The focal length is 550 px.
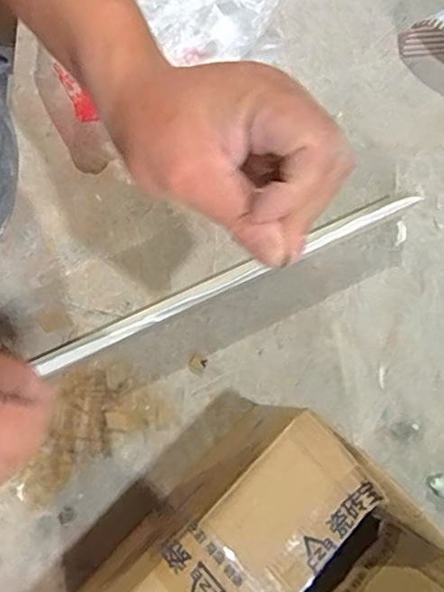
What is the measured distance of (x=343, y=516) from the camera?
34.9cm

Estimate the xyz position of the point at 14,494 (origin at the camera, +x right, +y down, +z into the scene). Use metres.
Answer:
(-0.181, 0.170, 0.474)

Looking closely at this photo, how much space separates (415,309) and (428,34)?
28.9cm

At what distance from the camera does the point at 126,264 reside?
521 mm

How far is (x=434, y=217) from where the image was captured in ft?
1.880

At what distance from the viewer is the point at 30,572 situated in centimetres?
46.4

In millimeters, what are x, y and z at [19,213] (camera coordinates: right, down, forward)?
(-198, -81, 514)

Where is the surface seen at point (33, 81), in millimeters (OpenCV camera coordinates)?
(-197, -224, 540)

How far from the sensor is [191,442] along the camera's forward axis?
0.501 m

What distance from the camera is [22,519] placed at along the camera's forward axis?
472 mm

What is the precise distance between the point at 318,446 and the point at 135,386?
20.5 cm

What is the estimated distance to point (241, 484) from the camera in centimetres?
34.8

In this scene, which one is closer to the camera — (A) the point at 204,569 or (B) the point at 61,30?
(B) the point at 61,30

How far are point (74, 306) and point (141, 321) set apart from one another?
0.083 meters

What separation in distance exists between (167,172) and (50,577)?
38.6 cm

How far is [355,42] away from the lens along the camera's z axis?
60.6 centimetres

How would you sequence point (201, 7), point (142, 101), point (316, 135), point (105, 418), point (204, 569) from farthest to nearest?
point (201, 7) > point (105, 418) > point (204, 569) > point (142, 101) > point (316, 135)

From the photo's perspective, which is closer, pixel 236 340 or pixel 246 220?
pixel 246 220

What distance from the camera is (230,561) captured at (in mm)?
333

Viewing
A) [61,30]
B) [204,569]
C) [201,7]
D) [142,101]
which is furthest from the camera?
[201,7]

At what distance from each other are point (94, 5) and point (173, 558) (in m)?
0.315

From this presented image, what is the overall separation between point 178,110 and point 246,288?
0.306 meters

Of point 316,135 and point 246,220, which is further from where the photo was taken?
point 246,220
